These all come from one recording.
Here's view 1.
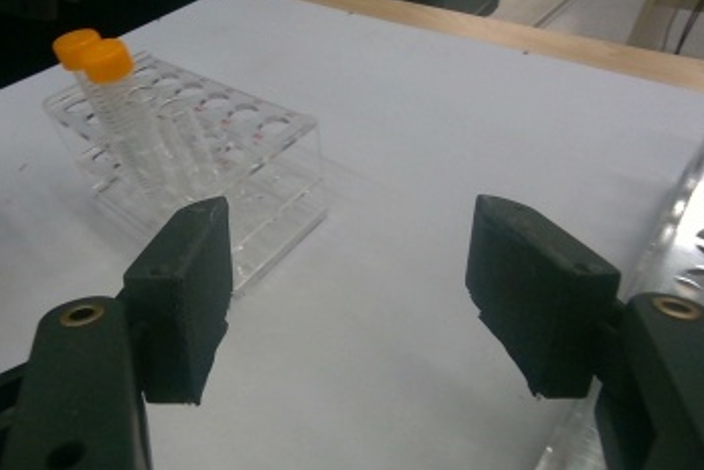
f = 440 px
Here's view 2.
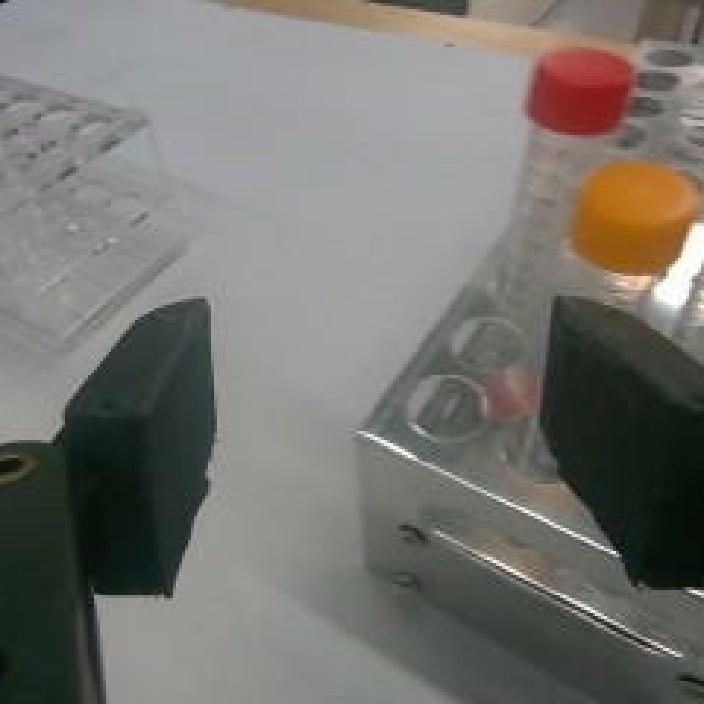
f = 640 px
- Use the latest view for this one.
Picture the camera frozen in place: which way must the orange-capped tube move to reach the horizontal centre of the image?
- left
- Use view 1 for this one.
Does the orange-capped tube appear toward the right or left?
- left
